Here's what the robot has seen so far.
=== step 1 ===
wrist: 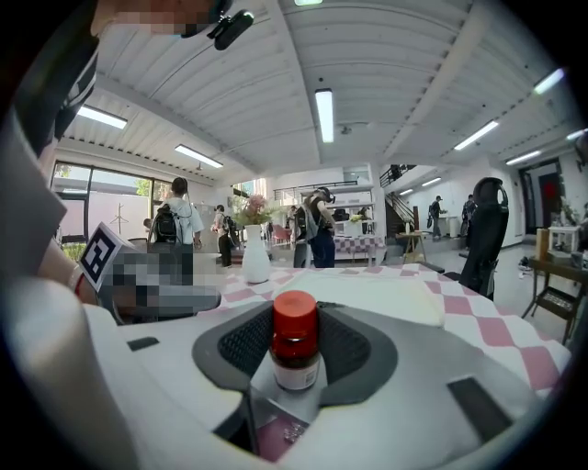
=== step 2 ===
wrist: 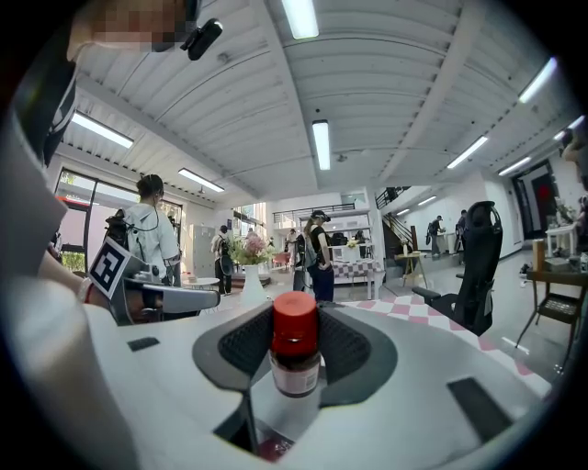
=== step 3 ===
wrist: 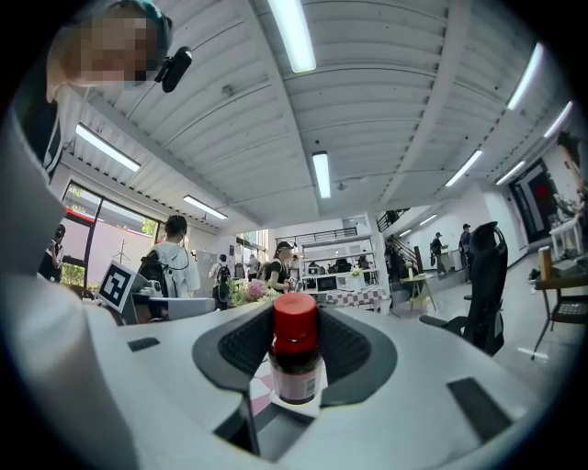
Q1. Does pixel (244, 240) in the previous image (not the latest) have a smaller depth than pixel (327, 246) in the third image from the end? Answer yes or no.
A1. Yes

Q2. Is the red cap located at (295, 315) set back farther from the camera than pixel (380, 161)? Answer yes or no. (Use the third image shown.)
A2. No

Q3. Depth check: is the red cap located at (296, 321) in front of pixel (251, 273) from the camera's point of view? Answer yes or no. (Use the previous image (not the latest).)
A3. Yes

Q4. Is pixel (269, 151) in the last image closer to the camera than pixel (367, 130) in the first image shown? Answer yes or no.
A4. Yes

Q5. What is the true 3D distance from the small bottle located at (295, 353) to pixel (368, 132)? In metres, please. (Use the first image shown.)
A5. ~3.61 m

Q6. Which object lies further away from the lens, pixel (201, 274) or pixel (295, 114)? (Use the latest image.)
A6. Pixel (201, 274)

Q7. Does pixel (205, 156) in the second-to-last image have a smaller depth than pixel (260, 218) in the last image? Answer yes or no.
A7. Yes

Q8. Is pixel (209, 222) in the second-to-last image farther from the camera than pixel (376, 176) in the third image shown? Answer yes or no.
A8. Yes

